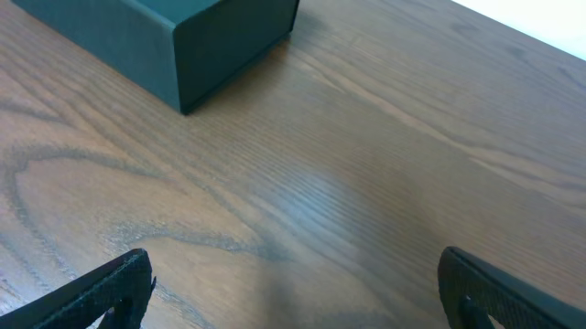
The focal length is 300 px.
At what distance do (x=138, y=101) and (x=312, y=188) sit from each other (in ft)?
0.53

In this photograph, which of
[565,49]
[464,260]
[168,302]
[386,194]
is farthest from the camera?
[565,49]

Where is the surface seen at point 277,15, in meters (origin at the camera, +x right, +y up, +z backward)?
(-0.012, 0.145, -0.289)

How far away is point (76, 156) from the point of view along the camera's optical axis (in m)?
0.21

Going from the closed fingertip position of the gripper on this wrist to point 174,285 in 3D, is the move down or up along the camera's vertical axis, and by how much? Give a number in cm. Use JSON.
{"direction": "down", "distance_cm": 4.0}

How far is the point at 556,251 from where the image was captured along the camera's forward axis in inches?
9.90

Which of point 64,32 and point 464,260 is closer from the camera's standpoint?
point 464,260

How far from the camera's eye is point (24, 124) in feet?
0.71

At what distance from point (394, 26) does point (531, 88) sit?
200mm

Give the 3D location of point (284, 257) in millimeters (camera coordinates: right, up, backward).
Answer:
(-4, -64, -203)

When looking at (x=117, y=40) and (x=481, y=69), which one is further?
(x=481, y=69)

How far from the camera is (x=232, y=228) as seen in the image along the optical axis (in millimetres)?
206

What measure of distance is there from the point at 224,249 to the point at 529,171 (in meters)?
0.31

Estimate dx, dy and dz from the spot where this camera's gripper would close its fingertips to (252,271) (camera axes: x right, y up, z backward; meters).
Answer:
(-0.025, -0.036, -0.098)

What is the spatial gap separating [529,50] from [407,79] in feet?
0.87

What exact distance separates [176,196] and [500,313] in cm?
19.3

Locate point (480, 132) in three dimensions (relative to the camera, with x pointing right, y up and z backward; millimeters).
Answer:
(206, 34, -319)

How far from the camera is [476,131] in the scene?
1.046 feet

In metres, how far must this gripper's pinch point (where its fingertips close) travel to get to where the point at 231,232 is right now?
0.12

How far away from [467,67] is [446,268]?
384mm

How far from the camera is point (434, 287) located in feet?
0.70

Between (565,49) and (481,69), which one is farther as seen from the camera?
(565,49)

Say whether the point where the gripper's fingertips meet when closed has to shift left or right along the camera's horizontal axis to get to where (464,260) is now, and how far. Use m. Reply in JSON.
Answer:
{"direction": "right", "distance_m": 0.049}

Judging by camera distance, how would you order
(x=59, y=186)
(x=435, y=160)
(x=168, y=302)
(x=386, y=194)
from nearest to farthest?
1. (x=168, y=302)
2. (x=59, y=186)
3. (x=386, y=194)
4. (x=435, y=160)

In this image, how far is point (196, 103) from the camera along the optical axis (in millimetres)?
254

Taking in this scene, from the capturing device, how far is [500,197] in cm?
27.3

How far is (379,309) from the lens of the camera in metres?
0.20
